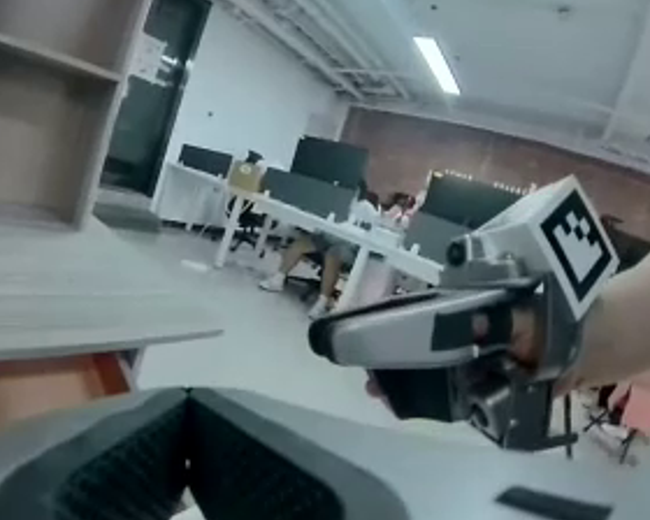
> From where this photo was taken, how far away is the drawer located at <38, 393> (m)? Round it.
0.2 meters from the camera.
> What is the distance between the camera and the spot at <247, 340> (m)? Round it.
Around 1.3 meters.
> Which one is deeper in the image, the spot at <184, 33> or the spot at <342, 186>?
The spot at <184, 33> is deeper.
> depth of the spot at <170, 82>
I need it in m. Round it.
2.0 meters or so.
> What depth would a depth sensor at the camera report for the spot at <163, 244> (m)? Round it.
It's roughly 1.9 meters from the lens.
> How far is the spot at <326, 302> from where the picture was taken (m)? Round it.
I'd say 1.8 meters.
> Depth estimate for the spot at <300, 198>, please. I need it in m. Round it.
That's 1.6 meters.
